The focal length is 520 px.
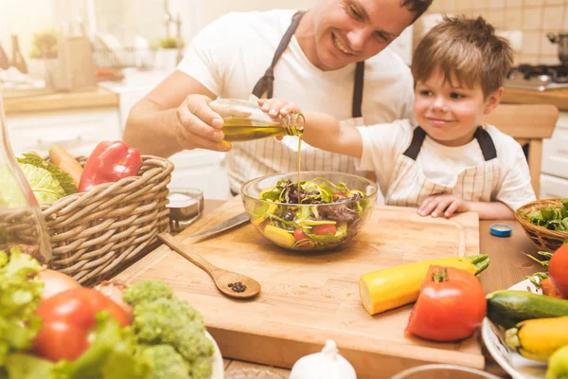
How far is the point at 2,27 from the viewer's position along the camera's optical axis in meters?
2.82

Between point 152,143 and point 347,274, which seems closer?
point 347,274

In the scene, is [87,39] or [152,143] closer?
[152,143]

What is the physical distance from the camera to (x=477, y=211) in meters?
1.33

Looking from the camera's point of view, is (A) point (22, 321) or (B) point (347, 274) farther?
(B) point (347, 274)

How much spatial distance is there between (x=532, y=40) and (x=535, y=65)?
0.31 meters

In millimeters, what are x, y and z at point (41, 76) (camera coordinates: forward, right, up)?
(2871, -1348, 628)

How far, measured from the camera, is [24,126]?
7.43ft

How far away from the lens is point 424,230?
117 centimetres

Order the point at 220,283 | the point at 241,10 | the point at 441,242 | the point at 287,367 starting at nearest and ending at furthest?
the point at 287,367 → the point at 220,283 → the point at 441,242 → the point at 241,10

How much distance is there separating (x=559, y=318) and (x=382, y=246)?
480 mm

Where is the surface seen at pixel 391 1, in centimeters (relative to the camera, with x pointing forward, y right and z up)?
(133, 28, 48)

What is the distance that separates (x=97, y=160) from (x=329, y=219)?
0.47 meters

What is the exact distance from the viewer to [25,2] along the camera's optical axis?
113 inches

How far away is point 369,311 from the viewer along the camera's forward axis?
789mm

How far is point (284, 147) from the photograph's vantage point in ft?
5.24

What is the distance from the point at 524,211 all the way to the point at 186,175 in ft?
6.17

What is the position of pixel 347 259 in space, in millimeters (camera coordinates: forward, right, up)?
(1009, 125, -136)

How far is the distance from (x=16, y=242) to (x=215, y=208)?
0.66m

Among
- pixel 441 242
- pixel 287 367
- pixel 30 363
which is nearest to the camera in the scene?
pixel 30 363

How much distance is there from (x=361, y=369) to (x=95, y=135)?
2017 mm

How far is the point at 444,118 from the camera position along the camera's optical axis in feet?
4.61

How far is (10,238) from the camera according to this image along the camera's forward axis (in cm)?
70
